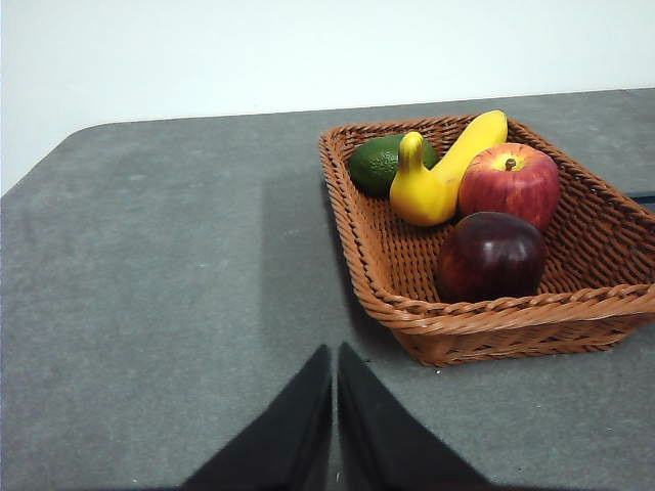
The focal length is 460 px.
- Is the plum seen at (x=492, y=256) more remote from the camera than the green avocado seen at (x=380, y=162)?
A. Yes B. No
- B
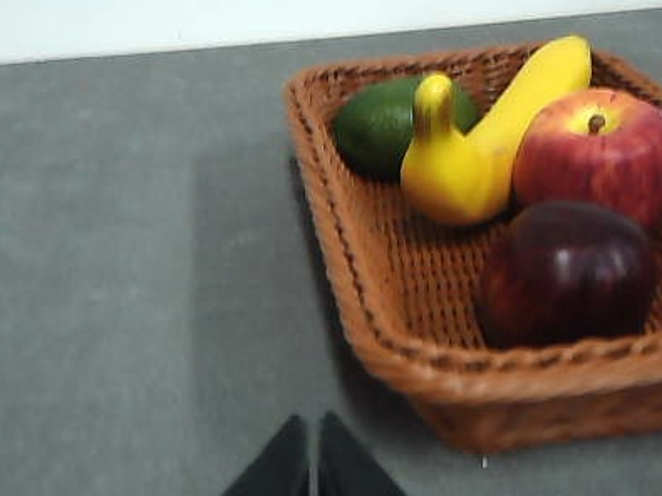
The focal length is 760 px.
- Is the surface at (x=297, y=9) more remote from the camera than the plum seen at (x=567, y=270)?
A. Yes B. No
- A
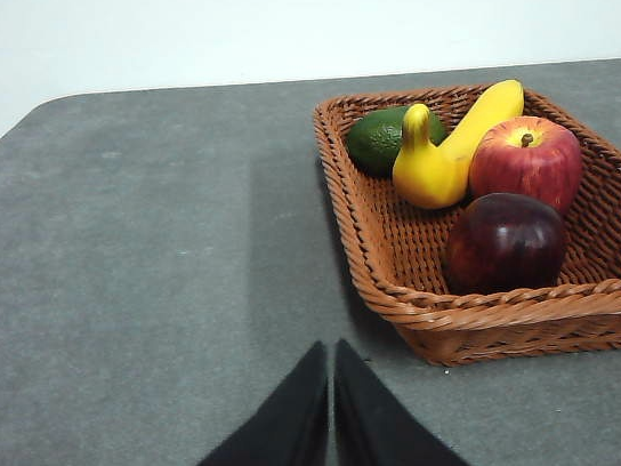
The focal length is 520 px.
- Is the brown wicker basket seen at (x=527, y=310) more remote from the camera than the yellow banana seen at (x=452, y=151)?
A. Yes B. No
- B
